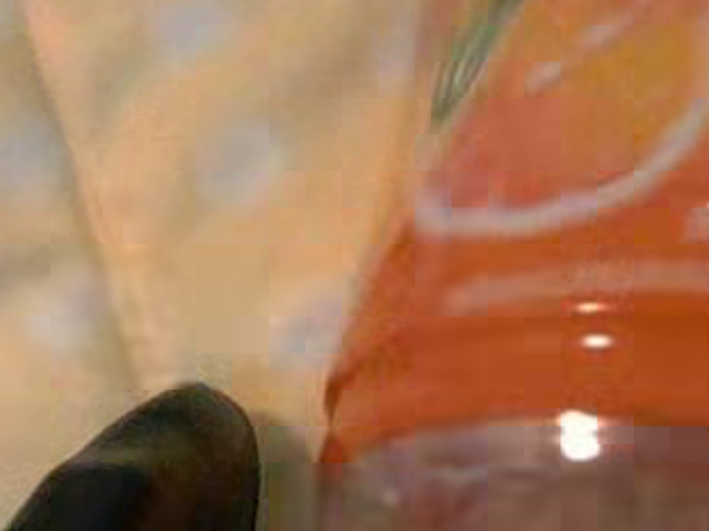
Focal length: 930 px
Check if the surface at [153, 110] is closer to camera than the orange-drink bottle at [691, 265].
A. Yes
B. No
B
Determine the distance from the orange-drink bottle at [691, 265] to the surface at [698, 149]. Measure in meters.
0.010m
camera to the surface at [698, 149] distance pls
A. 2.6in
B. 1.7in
A
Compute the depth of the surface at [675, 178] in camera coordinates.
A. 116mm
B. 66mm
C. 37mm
B
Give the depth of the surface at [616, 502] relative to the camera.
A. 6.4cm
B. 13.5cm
A
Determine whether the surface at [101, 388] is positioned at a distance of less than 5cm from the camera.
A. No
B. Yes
A
